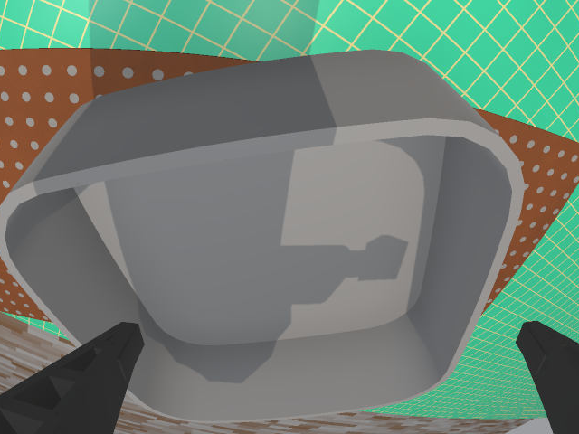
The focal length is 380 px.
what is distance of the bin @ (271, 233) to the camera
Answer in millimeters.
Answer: 211 millimeters
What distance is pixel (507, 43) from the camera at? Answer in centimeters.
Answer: 14.5 centimeters
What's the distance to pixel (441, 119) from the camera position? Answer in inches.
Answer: 3.8 inches
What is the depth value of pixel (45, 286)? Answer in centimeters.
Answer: 14.8 centimeters
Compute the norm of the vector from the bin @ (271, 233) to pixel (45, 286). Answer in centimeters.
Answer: 12.2 centimeters
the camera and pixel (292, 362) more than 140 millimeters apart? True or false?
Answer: true
